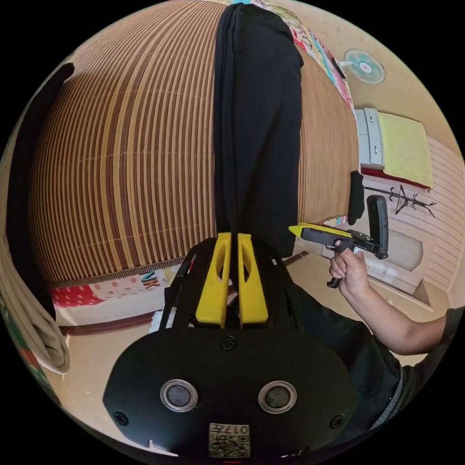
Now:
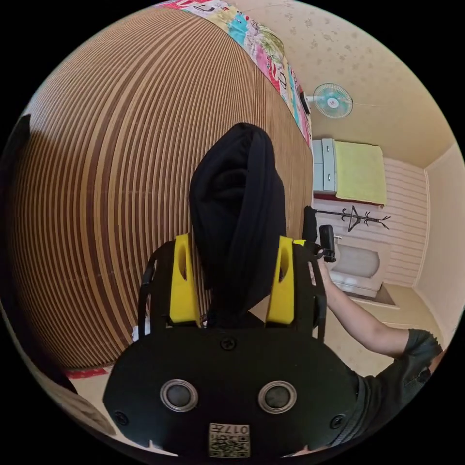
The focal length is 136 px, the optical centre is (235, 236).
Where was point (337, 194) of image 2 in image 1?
[385, 169]
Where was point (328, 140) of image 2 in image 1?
[370, 110]
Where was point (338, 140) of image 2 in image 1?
[380, 111]
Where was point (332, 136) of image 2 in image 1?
[373, 106]
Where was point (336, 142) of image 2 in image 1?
[379, 113]
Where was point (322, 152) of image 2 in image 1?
[366, 122]
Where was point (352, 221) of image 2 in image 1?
[400, 203]
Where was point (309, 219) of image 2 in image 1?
[356, 188]
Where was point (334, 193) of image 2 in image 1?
[382, 167]
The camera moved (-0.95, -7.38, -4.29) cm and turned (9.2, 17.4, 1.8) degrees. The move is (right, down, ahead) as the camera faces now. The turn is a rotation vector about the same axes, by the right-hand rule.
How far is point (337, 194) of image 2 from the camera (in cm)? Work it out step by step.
Same point in image 1: (385, 169)
Lens distortion: too large to triangulate
Depth by eye ≈ 170.0 cm
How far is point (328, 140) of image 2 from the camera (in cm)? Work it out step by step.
Same point in image 1: (370, 110)
Lens distortion: too large to triangulate
Depth by eye ≈ 150.2 cm
